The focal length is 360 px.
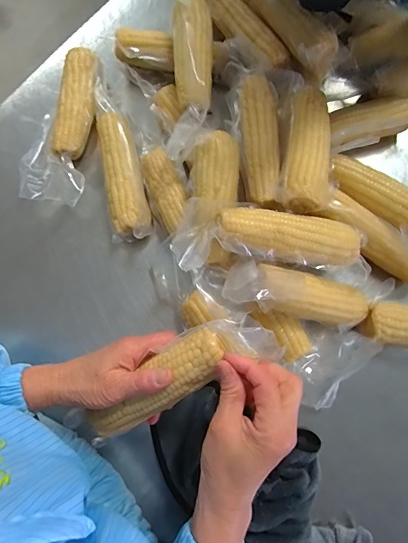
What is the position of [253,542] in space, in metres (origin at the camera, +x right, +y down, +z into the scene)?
(0.054, 0.294, 0.394)

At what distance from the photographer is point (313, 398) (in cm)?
42.2

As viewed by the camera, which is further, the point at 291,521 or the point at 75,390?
the point at 291,521

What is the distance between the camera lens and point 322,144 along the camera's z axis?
40.8 cm

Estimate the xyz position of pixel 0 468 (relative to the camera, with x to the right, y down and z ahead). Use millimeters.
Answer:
(-135, 130, 241)

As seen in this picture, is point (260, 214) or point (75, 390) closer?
point (75, 390)

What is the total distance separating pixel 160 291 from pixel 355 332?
9.72 inches

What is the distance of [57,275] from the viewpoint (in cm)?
49.6

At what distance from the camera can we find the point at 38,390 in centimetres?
33.6

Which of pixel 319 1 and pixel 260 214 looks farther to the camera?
pixel 319 1

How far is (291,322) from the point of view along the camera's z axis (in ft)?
1.382

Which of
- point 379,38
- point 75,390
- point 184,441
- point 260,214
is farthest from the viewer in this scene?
point 379,38

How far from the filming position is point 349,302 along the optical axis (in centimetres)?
40.8

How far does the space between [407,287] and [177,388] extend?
33.9 cm

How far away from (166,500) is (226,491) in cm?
23.9

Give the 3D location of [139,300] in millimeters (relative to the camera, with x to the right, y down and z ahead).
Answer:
(-86, 38, 480)

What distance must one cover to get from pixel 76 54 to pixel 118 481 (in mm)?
540

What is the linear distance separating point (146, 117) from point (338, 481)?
537mm

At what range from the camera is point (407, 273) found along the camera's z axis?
442mm

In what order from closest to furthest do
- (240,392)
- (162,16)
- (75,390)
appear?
(240,392), (75,390), (162,16)

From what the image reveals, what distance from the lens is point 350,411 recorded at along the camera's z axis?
0.449m

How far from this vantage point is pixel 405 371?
44.5 cm

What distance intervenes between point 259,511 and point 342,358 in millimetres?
193
